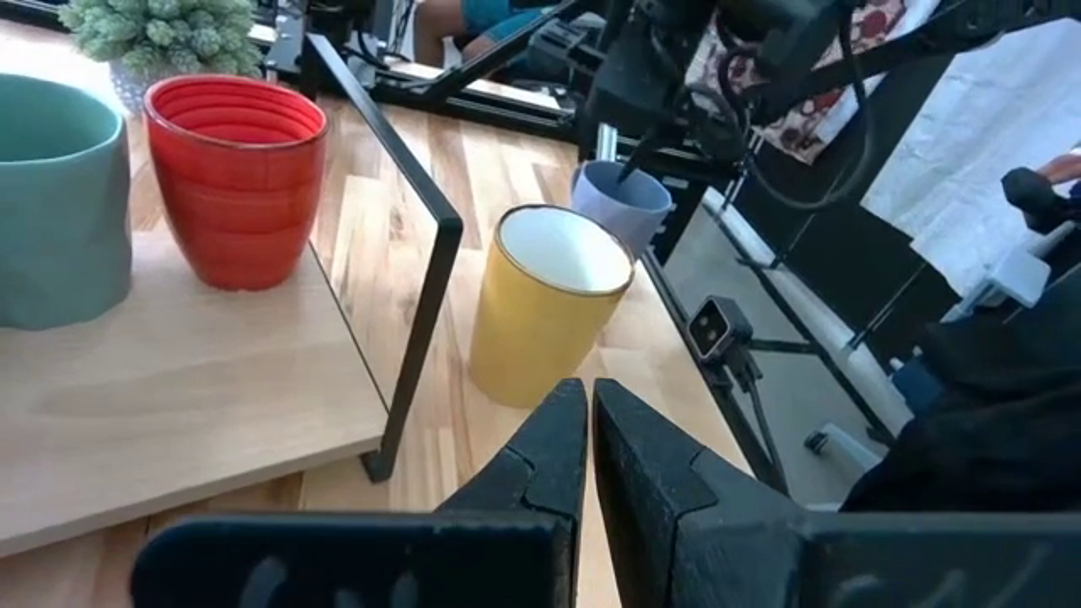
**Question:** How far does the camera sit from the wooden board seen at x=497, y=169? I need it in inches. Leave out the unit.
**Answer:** 26

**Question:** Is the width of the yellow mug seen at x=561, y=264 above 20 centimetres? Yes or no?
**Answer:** no

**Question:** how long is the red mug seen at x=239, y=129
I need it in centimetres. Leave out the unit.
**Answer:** 12

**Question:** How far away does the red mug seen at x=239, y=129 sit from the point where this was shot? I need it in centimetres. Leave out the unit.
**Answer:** 32

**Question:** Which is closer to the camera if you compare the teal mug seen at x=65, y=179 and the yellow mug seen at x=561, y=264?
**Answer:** teal mug

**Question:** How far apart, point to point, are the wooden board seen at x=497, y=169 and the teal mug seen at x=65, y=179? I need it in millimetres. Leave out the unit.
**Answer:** 480

